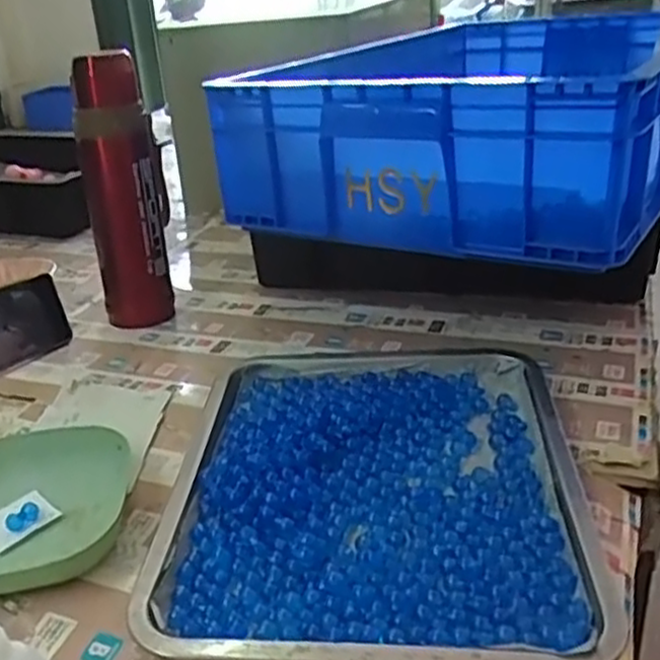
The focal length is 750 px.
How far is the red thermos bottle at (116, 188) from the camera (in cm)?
78.3
